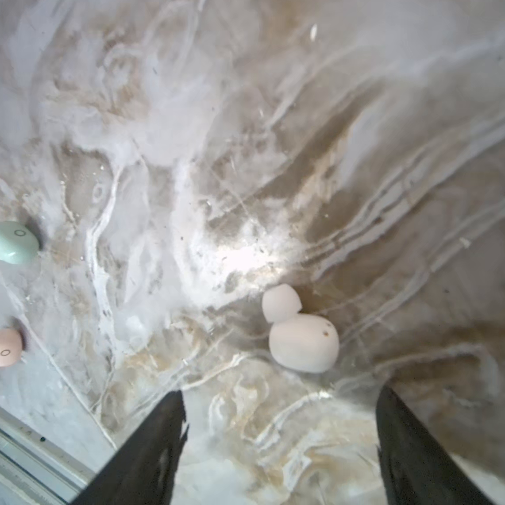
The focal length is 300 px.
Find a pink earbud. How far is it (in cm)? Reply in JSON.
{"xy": [4, 347], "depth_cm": 16.8}
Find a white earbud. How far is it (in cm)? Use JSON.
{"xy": [300, 337], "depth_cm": 9.6}
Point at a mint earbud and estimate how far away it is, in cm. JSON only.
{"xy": [13, 242], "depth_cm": 13.6}
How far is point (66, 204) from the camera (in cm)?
13.0
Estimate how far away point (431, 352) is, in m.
0.09
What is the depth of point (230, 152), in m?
0.09
